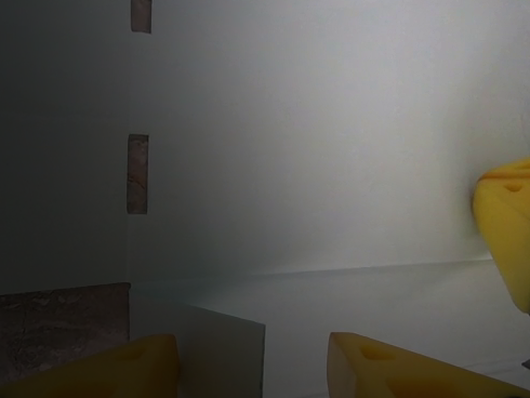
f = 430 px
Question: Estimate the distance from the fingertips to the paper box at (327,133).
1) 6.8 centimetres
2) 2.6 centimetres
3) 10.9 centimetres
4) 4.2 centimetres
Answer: 1) 6.8 centimetres

